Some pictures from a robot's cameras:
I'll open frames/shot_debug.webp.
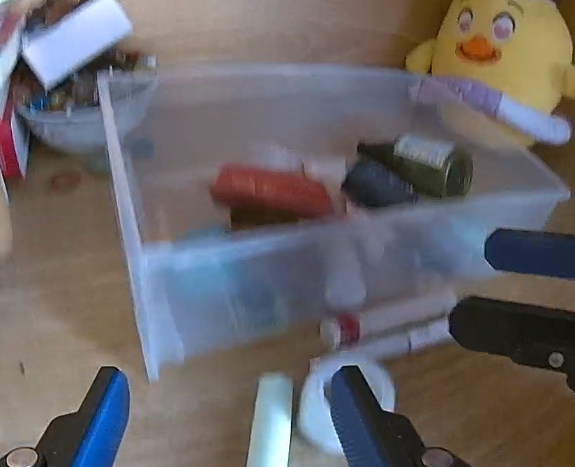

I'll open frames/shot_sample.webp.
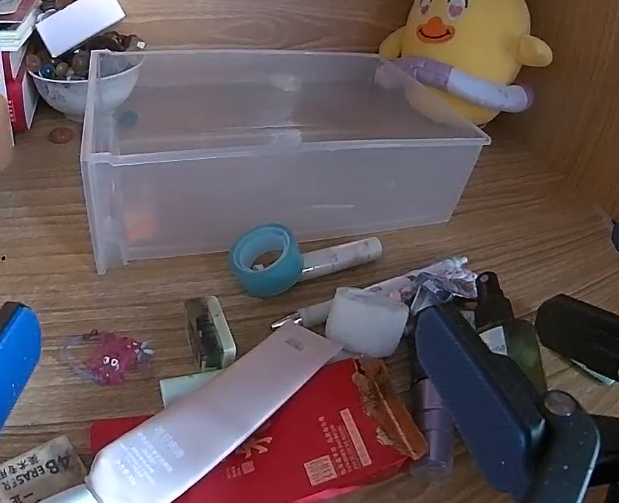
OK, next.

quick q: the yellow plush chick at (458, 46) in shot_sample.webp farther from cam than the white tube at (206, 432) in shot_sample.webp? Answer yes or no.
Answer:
Yes
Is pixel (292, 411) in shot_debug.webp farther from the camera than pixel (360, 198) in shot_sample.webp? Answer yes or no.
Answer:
No
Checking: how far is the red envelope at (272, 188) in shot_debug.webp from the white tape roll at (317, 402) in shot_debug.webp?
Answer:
9.8 cm
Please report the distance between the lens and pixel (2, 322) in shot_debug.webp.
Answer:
18.0 cm
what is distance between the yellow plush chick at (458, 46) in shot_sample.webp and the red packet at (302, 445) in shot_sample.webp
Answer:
37.3 cm
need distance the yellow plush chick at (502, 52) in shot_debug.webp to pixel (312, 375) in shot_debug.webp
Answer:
32.8 cm
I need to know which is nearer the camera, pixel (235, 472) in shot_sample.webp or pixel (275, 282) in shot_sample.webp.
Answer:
Pixel (235, 472) in shot_sample.webp
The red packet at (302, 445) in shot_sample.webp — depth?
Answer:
17.3 cm
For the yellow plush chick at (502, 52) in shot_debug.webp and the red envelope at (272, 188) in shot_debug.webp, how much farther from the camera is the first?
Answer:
13.0 cm
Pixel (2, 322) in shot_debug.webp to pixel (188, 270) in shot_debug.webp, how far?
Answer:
12.3 cm
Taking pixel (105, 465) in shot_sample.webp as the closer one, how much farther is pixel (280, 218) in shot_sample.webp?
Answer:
12.1 cm
